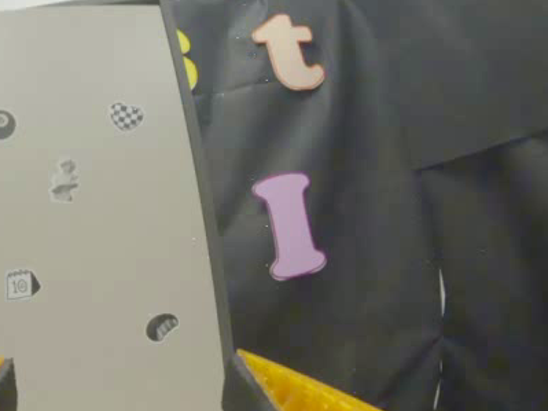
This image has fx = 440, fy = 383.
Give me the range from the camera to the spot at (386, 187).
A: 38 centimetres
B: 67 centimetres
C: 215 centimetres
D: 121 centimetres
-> D: 121 centimetres
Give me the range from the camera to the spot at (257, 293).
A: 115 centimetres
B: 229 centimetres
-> A: 115 centimetres
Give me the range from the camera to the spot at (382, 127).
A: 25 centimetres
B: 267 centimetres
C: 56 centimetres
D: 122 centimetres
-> D: 122 centimetres
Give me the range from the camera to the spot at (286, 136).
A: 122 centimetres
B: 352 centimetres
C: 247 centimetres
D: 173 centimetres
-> A: 122 centimetres
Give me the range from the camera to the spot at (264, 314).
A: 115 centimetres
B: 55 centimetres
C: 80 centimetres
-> A: 115 centimetres
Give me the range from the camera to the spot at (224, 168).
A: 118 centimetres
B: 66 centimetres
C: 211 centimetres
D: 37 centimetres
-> A: 118 centimetres
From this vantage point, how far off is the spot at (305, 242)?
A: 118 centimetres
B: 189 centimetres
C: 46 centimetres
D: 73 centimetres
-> A: 118 centimetres
